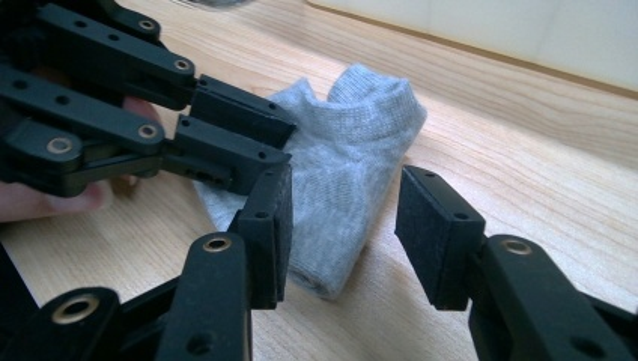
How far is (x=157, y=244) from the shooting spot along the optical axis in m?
0.138

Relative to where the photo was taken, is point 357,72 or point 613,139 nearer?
point 357,72

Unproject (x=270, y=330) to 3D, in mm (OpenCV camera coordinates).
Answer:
(-17, 51, 111)

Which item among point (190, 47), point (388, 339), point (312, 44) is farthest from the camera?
point (190, 47)

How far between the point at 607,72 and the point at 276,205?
161 mm

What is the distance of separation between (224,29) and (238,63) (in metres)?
0.048

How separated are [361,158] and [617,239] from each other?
9.3 cm

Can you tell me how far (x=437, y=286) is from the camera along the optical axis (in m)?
0.074

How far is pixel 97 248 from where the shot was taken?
0.464 ft

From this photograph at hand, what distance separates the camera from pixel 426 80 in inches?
6.73

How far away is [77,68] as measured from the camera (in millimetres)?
117

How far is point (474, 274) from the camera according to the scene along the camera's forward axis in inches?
2.68

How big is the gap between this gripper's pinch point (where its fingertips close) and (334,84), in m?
0.040

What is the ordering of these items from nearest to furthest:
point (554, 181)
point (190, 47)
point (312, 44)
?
point (554, 181)
point (312, 44)
point (190, 47)

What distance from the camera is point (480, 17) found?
15.9 centimetres

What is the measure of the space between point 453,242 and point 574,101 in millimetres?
128

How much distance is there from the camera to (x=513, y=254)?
6.2 centimetres

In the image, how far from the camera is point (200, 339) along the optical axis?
0.151ft

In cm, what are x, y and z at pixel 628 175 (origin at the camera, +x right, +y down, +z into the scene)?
(11.8, -0.2, 12.4)

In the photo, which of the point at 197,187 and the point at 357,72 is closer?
the point at 357,72

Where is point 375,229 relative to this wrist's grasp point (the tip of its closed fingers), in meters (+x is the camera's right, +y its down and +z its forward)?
(0.013, 0.013, 0.015)

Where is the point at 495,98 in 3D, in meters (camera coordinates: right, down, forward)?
(0.085, -0.039, 0.156)

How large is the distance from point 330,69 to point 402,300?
0.431 feet

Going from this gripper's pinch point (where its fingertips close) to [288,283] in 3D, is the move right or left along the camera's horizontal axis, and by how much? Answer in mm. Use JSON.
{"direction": "left", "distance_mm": 20}

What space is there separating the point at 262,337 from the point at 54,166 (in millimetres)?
81

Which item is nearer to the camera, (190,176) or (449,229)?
(449,229)

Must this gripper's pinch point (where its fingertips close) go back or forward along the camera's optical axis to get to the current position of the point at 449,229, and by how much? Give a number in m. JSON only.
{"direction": "back", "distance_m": 0.044}
